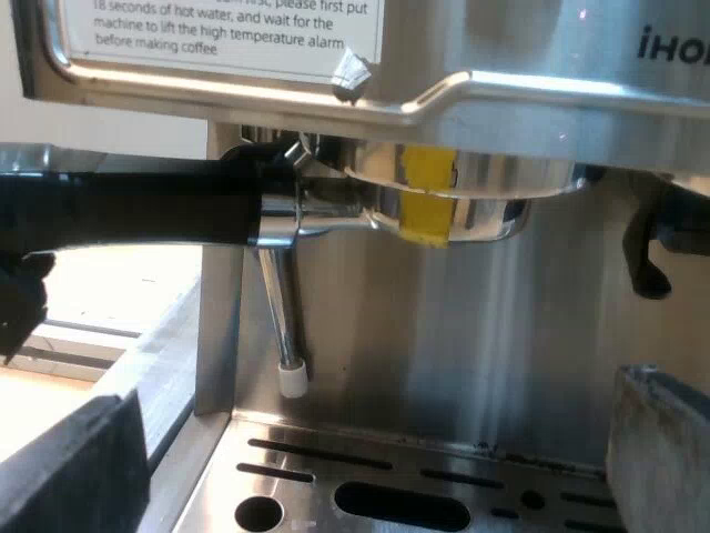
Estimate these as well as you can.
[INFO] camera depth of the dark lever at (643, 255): 20.8 centimeters
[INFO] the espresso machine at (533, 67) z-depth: 13.9 centimeters
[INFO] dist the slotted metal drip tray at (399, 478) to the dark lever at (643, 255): 14.6 centimeters
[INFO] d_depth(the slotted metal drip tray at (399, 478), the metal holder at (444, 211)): 9.1 centimeters
